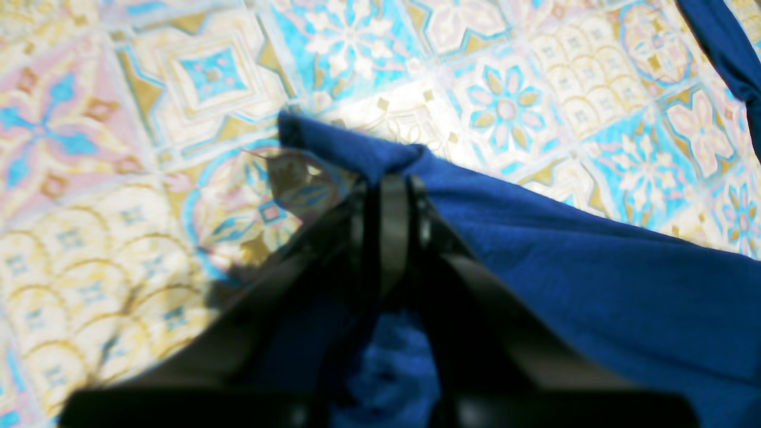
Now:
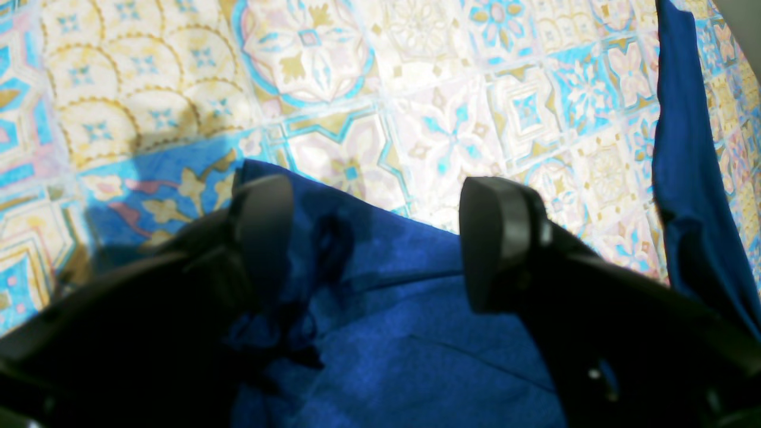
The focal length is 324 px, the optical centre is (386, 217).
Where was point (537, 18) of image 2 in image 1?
[561, 100]
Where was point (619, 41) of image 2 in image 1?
[681, 95]
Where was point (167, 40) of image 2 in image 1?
[113, 255]
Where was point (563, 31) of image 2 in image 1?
[600, 105]
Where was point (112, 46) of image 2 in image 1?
[55, 277]
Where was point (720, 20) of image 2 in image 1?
out of view
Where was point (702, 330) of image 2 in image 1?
on the gripper
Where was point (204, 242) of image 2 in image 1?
on the gripper
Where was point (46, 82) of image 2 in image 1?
out of view
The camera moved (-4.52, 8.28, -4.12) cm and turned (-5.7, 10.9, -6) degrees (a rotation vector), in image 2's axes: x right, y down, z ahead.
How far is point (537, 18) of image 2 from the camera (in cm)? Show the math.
Same point in image 1: (561, 100)
Lens distortion: small
With the camera's turn undone = (561, 100) rotated by (5.7, -10.9, 6) degrees = (505, 89)
Shift in y = 89 - 18 = 71 px
Pixels from centre = 89 - 217 = -128 px
Depth = (focal length * move down - pixels from centre * move ahead) / shift = (324 * 8.28 - (-128) * (-4.12)) / 71 = (2682.72 - 527.36) / 71 = 2155.36 / 71 = 30.4 cm
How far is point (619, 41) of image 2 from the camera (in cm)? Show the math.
Same point in image 1: (681, 95)
Lens distortion: small
With the camera's turn undone = (681, 95) rotated by (5.7, -10.9, 6) degrees = (603, 103)
Shift in y = 103 - 41 = 62 px
Pixels from centre = 103 - 217 = -114 px
Depth = (focal length * move down - pixels from centre * move ahead) / shift = (324 * 8.28 - (-114) * (-4.12)) / 62 = (2682.72 - 469.68) / 62 = 2213.04 / 62 = 35.7 cm
